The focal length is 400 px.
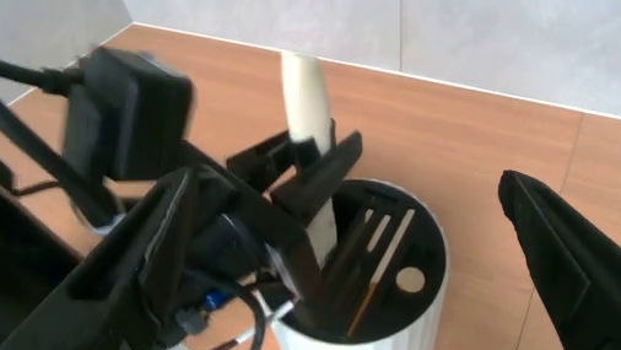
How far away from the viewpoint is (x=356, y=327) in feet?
0.870

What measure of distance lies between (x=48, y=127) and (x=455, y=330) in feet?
2.756

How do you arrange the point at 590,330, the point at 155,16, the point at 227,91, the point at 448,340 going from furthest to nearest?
the point at 155,16 > the point at 227,91 > the point at 448,340 > the point at 590,330

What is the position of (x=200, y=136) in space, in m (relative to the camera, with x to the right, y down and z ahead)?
(-0.202, -0.070, 0.752)

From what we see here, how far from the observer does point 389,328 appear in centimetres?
26.2

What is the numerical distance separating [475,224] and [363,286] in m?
0.309

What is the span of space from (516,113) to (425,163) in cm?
18.9

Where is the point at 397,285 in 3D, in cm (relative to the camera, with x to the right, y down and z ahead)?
(6.2, 7.9, 28.2)

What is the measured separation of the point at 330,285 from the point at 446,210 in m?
0.320

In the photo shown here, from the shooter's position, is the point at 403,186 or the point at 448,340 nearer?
the point at 448,340

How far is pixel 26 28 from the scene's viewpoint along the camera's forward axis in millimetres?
913

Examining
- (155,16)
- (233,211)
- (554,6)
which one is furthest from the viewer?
(155,16)

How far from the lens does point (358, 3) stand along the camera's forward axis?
28.20 inches

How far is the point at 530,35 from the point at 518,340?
440 mm

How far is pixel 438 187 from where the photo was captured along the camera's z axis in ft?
1.924

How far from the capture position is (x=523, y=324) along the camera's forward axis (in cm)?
43.5

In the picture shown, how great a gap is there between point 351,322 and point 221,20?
83.8 centimetres

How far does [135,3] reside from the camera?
104.8cm

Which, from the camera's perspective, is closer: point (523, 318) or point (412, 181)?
point (523, 318)

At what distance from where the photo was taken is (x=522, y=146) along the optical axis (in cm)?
61.3

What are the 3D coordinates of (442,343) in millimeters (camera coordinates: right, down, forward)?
(147, 188, 437)

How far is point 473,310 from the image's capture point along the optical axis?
0.456m

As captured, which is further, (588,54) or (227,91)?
(227,91)
